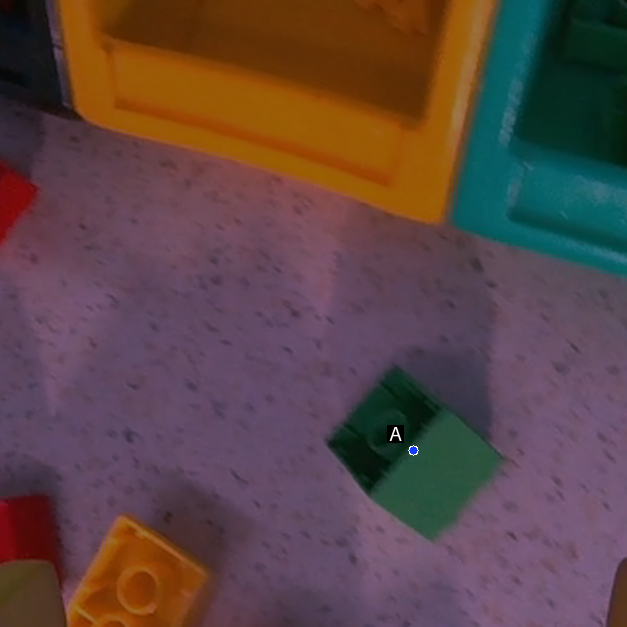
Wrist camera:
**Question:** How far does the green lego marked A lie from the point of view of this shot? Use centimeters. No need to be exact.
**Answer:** 20 cm

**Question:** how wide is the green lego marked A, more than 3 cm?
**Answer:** Yes

